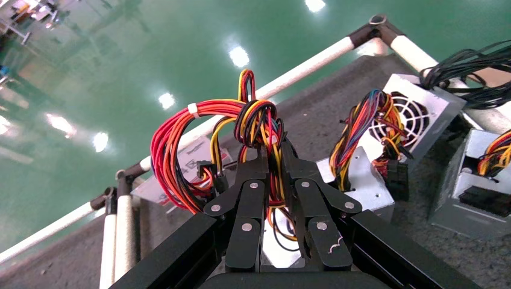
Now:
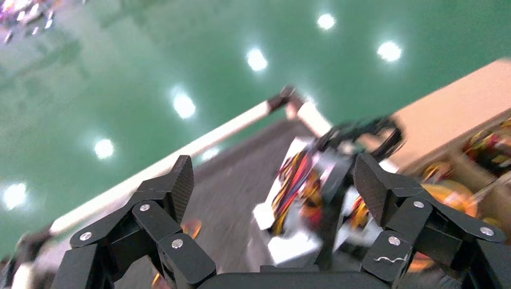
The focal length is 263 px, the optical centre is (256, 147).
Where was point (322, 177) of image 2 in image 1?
[429, 116]
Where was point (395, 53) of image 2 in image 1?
out of view
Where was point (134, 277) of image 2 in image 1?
hidden
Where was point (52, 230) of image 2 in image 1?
[141, 167]
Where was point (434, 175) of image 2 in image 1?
out of view
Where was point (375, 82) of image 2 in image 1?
[469, 14]
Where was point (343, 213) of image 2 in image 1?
[464, 155]
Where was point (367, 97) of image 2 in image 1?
[456, 34]
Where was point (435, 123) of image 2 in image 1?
out of view
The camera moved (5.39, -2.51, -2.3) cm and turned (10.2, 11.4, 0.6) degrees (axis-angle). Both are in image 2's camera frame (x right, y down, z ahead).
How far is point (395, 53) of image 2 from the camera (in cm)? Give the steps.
In image 1: out of view, so can't triangulate
Depth by eye ≈ 201.6 cm
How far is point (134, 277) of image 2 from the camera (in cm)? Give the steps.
In image 1: hidden, so can't triangulate
Depth by eye ≈ 54.3 cm
